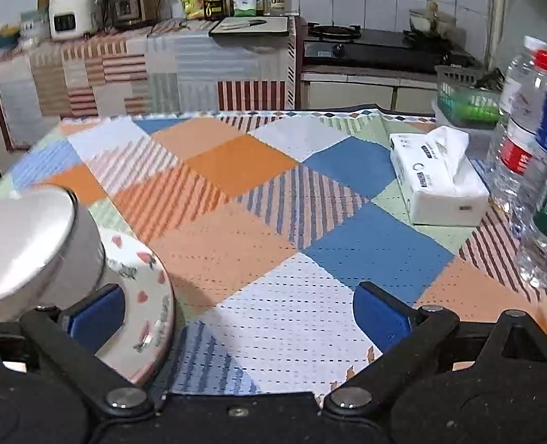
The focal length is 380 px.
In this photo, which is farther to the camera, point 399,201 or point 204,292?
point 399,201

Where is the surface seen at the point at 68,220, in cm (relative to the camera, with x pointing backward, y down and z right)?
(-22.0, 0.0, -13.1)

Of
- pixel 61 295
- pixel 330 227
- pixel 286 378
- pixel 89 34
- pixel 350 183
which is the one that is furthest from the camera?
pixel 89 34

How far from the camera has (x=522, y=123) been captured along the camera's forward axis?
0.367 m

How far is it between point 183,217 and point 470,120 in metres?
0.422

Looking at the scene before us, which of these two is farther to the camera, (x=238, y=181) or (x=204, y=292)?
(x=238, y=181)

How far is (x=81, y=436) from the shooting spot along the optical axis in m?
0.044

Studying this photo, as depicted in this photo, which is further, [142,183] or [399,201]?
[142,183]

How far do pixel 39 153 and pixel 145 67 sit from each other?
0.858 meters

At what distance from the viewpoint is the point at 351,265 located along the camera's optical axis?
0.373m

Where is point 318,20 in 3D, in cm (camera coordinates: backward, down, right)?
(-155.4, -90.9, 22.3)

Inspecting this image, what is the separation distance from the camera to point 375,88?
131.7 cm

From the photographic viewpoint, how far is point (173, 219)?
0.433 metres

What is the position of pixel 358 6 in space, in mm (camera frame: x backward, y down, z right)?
(-1498, -962, 403)

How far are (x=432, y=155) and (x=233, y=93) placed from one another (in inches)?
42.04

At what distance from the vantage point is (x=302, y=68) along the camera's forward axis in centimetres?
130.4

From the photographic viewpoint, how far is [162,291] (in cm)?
28.8

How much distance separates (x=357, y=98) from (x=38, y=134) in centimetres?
139.2

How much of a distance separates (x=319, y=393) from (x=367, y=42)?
4.566 feet

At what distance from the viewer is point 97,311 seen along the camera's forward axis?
0.106 metres

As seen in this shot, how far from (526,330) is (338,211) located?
0.365 metres

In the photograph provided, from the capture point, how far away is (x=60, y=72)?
1296mm

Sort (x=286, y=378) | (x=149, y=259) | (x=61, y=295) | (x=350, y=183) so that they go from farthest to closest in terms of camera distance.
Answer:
(x=350, y=183) → (x=149, y=259) → (x=286, y=378) → (x=61, y=295)
